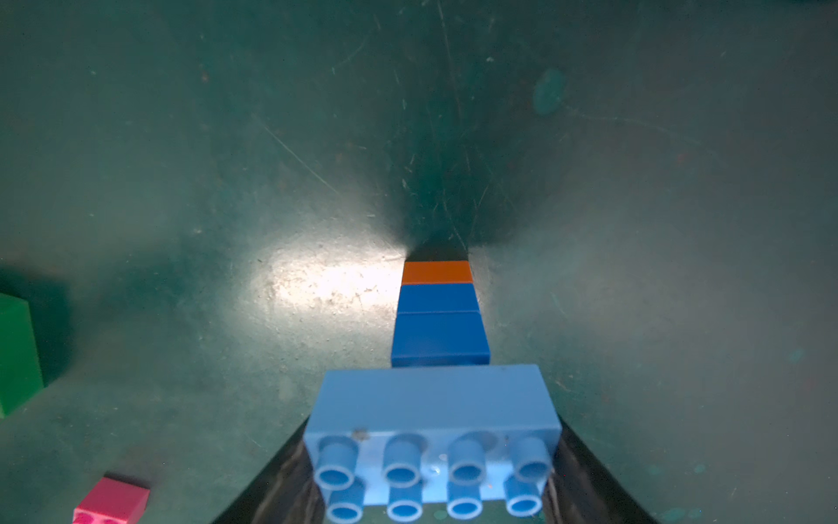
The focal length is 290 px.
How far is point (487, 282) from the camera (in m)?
0.15
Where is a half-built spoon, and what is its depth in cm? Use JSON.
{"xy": [439, 338], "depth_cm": 10.0}
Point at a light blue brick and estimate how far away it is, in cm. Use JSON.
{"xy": [433, 398], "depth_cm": 7.6}
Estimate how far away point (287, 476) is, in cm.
7.2
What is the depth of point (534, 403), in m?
0.08
